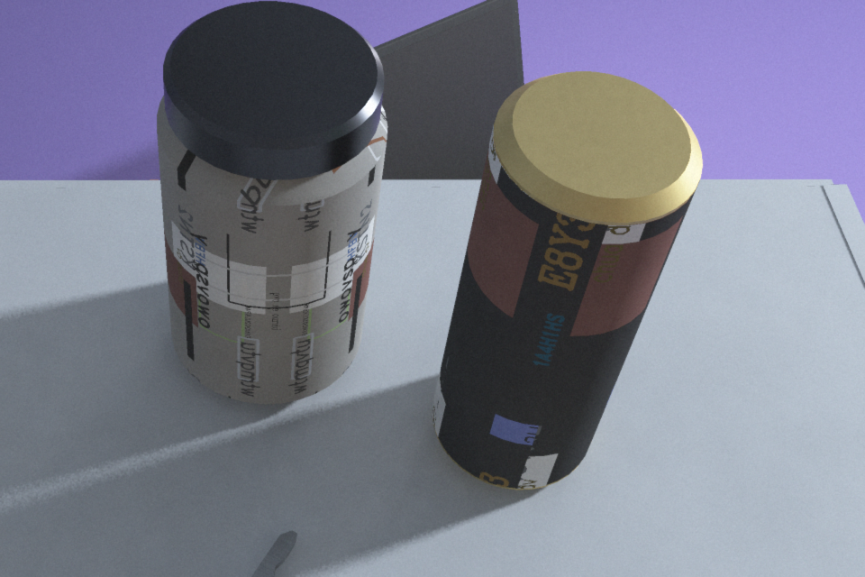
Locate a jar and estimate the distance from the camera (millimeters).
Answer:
(269, 196), 321 millimeters

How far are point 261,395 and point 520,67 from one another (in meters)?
0.91

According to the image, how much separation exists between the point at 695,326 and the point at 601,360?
116 mm

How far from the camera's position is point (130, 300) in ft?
1.38

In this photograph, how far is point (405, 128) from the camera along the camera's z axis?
1184 mm

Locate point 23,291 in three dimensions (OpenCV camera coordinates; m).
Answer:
(-0.139, 0.001, 0.417)

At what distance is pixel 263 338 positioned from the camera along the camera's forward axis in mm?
366

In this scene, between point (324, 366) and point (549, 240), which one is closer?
point (549, 240)

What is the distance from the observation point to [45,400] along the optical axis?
39.1cm

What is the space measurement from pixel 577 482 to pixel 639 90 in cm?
13.9

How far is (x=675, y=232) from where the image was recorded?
30.9 centimetres

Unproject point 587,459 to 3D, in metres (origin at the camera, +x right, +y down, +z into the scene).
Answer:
(0.051, 0.056, 0.402)

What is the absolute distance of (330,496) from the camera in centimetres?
38.2

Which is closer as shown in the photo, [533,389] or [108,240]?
[533,389]

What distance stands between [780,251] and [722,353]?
0.06 meters

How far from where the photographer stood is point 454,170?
124.7cm

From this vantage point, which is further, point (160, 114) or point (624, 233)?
point (160, 114)

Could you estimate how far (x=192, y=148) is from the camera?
1.047 feet
